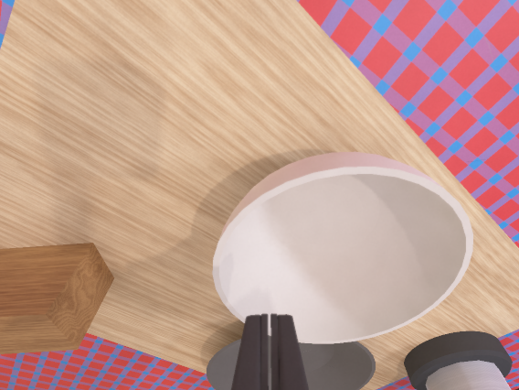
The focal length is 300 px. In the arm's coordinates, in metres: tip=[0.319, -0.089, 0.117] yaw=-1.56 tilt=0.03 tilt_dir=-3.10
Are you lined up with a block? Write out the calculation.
Block: pixel (40, 297)
Where the gripper would land: (268, 191)
Gap right in the picture ≈ -0.123 m
Gap up in the picture ≈ -0.049 m
Picture right, in the arm's axes = (cos(yaw), sin(yaw)) = (cos(-1.56), sin(-1.56)) = (0.011, -1.000)
Picture up, in the arm's axes = (-sin(yaw), cos(yaw)) = (1.000, 0.011)
Move = gap right * picture right + gap up * picture up = -0.123 * (0.011, -1.000) + (-0.049) * (1.000, 0.011) = (-0.050, 0.122) m
Goal = tip + move = (0.319, -0.089) + (-0.050, 0.122) = (0.269, 0.033) m
Distance to move = sqrt((-0.050)^2 + 0.122^2) = 0.132 m
Lined up (within 0.02 m)? 0.132 >= 0.02, so no
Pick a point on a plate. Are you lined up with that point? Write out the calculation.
Plate: pixel (322, 368)
Where the gripper would land: (268, 191)
Gap right in the picture ≈ 0.052 m
Gap up in the picture ≈ -0.215 m
Picture right, in the arm's axes = (cos(yaw), sin(yaw)) = (cos(-1.56), sin(-1.56)) = (0.011, -1.000)
Picture up, in the arm's axes = (-sin(yaw), cos(yaw)) = (1.000, 0.011)
Move = gap right * picture right + gap up * picture up = 0.052 * (0.011, -1.000) + (-0.215) * (1.000, 0.011) = (-0.214, -0.054) m
Goal = tip + move = (0.319, -0.089) + (-0.214, -0.054) = (0.105, -0.143) m
Distance to move = sqrt((-0.214)^2 + (-0.054)^2) = 0.221 m
Lined up (within 0.02 m)? 0.221 >= 0.02, so no
